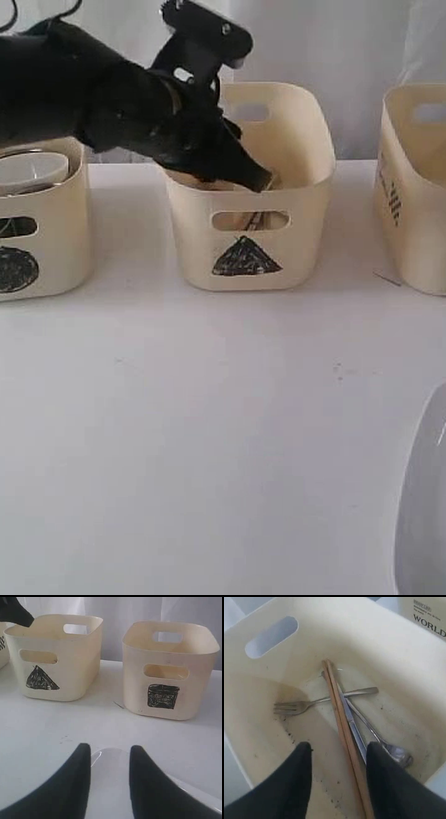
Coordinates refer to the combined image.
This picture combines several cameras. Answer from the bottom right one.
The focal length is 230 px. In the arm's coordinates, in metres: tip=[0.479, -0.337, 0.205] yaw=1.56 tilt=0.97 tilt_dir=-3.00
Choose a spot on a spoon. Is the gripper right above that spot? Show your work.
Spoon: at (398, 756)
Going straight down, the gripper lands at: (369, 809)
Offset right in the image ≈ 0.040 m
Offset up in the image ≈ 0.055 m
Image right, in the arm's axes = (cos(yaw), sin(yaw)) = (cos(1.56), sin(1.56)) = (0.011, 1.000)
Image up, in the arm's axes = (-sin(yaw), cos(yaw)) = (-1.000, 0.011)
Move = offset right × image right + offset up × image up = 0.040 × (0.011, 1.000) + 0.055 × (-1.000, 0.011) = (-0.055, 0.041) m
New position = tip + move = (0.479, -0.337) + (-0.055, 0.041) = (0.424, -0.296) m
Length of the move = √((-0.055)² + 0.041²) = 0.069 m
Lined up (within 0.02 m)? 0.069 ≥ 0.02, so no
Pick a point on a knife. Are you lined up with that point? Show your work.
Knife: at (351, 722)
Going straight down, the gripper lands at: (369, 809)
Offset right in the image ≈ -0.014 m
Offset up in the image ≈ 0.105 m
Image right, in the arm's axes = (cos(yaw), sin(yaw)) = (cos(1.56), sin(1.56)) = (0.011, 1.000)
Image up, in the arm's axes = (-sin(yaw), cos(yaw)) = (-1.000, 0.011)
Move = offset right × image right + offset up × image up = -0.014 × (0.011, 1.000) + 0.105 × (-1.000, 0.011) = (-0.105, -0.013) m
New position = tip + move = (0.479, -0.337) + (-0.105, -0.013) = (0.374, -0.350) m
Length of the move = √((-0.105)² + (-0.013)²) = 0.106 m
Lined up (within 0.02 m)? 0.106 ≥ 0.02, so no
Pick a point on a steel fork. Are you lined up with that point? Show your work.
Steel fork: at (300, 707)
Going straight down, the gripper lands at: (369, 809)
Offset right in the image ≈ -0.095 m
Offset up in the image ≈ 0.143 m
Image right, in the arm's axes = (cos(yaw), sin(yaw)) = (cos(1.56), sin(1.56)) = (0.011, 1.000)
Image up, in the arm's axes = (-sin(yaw), cos(yaw)) = (-1.000, 0.011)
Move = offset right × image right + offset up × image up = -0.095 × (0.011, 1.000) + 0.143 × (-1.000, 0.011) = (-0.144, -0.093) m
New position = tip + move = (0.479, -0.337) + (-0.144, -0.093) = (0.335, -0.430) m
Length of the move = √((-0.144)² + (-0.093)²) = 0.171 m
Lined up (within 0.02 m)? 0.171 ≥ 0.02, so no
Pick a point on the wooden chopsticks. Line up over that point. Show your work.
Wooden chopsticks: at (337, 708)
Going straight down, the gripper lands at: (369, 809)
Offset right in the image ≈ -0.033 m
Offset up in the image ≈ 0.129 m
Image right, in the arm's axes = (cos(yaw), sin(yaw)) = (cos(1.56), sin(1.56)) = (0.011, 1.000)
Image up, in the arm's axes = (-sin(yaw), cos(yaw)) = (-1.000, 0.011)
Move = offset right × image right + offset up × image up = -0.033 × (0.011, 1.000) + 0.129 × (-1.000, 0.011) = (-0.129, -0.032) m
New position = tip + move = (0.479, -0.337) + (-0.129, -0.032) = (0.350, -0.369) m
Length of the move = √((-0.129)² + (-0.032)²) = 0.133 m
Lined up before the move (within 0.02 m)? 0.133 ≥ 0.02, so no
